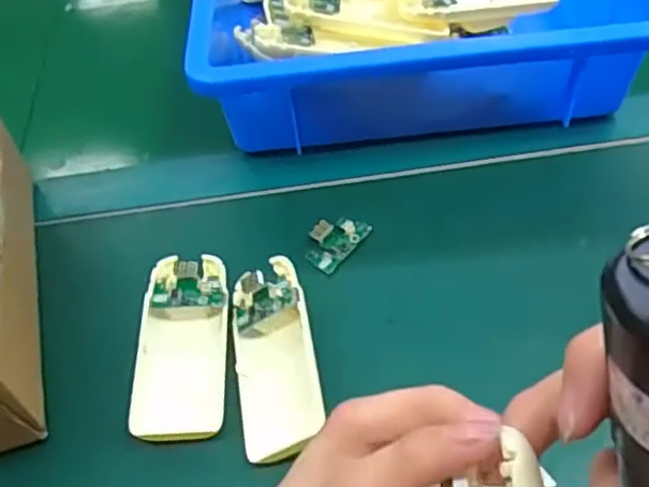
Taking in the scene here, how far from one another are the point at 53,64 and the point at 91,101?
0.129m

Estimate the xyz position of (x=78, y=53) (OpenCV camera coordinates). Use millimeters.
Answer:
(-476, -369, 1323)

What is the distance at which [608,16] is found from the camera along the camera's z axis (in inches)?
17.67

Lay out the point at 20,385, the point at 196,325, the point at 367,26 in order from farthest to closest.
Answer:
the point at 367,26, the point at 196,325, the point at 20,385

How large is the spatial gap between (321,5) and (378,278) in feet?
0.572

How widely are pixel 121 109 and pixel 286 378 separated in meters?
1.231

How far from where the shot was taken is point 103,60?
1.362 metres

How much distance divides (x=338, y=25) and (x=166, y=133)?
3.919ft

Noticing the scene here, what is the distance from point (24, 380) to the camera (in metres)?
0.337

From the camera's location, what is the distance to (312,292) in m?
0.385

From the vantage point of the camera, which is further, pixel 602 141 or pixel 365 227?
pixel 602 141

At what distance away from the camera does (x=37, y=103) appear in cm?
134.6

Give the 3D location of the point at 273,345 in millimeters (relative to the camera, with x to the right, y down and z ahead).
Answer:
(-28, 56, 369)

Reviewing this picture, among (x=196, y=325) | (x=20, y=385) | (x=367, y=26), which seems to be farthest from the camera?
(x=367, y=26)

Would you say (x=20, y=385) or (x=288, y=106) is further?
(x=288, y=106)

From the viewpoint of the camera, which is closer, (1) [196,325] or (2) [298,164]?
(1) [196,325]

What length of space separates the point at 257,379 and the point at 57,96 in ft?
3.870

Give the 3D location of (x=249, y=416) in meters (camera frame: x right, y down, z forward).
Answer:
(-0.038, 0.087, 0.342)

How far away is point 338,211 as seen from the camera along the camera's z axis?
0.420m

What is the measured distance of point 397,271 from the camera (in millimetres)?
394

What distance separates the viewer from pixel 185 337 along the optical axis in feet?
1.223

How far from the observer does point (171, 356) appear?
14.27 inches

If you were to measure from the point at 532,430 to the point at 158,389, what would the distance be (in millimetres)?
223
